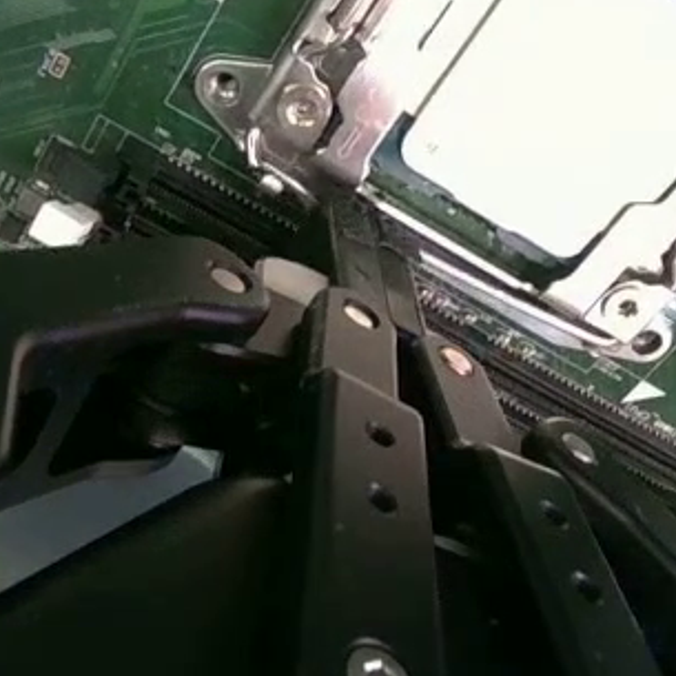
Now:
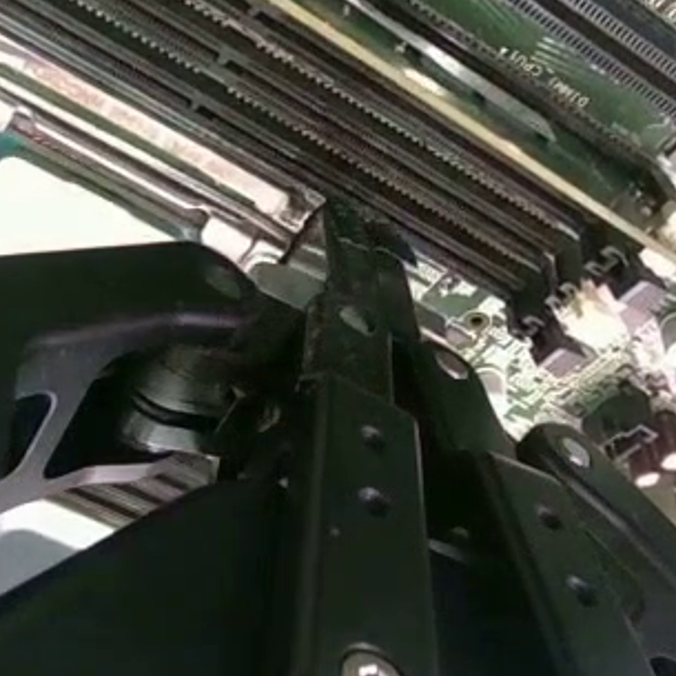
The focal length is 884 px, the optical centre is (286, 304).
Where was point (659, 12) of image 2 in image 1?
out of view
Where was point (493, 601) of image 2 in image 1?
on the gripper
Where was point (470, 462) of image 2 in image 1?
on the gripper
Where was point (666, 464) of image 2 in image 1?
out of view
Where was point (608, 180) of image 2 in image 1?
out of view
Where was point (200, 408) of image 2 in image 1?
moved
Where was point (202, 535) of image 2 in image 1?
on the gripper
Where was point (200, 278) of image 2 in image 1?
on the gripper
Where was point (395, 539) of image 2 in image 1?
on the gripper
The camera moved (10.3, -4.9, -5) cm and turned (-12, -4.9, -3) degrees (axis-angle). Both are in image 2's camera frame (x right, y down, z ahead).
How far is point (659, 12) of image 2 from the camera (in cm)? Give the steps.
Same point in image 1: out of view, so can't triangulate
Estimated depth ≈ 13.5 cm
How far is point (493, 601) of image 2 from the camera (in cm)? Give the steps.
Same point in image 1: it moves with the camera, so can't triangulate
Estimated depth ≈ 8.4 cm
